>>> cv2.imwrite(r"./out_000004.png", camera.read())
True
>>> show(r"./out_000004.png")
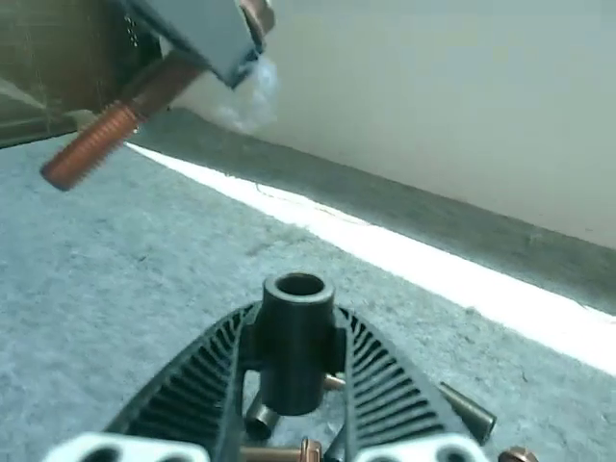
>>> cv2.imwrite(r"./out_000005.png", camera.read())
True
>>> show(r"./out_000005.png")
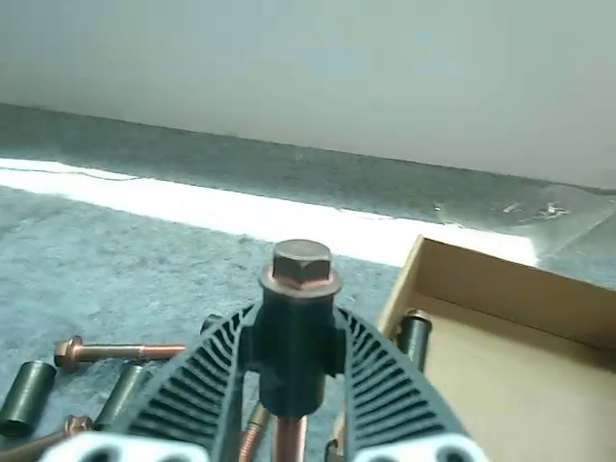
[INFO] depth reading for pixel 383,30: 0.407 meters
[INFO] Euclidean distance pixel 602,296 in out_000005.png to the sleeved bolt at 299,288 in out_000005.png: 0.236 meters
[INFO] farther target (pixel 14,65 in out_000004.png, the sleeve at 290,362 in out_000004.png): pixel 14,65 in out_000004.png
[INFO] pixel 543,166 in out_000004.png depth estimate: 0.433 meters
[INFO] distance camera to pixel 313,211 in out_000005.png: 0.399 meters
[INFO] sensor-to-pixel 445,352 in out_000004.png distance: 0.299 meters
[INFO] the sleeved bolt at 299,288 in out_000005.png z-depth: 0.107 meters
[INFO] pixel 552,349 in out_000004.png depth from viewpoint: 0.305 meters
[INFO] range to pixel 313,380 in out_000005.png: 0.116 meters
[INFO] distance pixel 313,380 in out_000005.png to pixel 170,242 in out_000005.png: 0.266 meters
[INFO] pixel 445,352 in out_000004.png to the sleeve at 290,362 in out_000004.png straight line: 0.213 meters
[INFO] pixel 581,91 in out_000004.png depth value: 0.389 meters
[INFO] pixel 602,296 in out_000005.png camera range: 0.262 meters
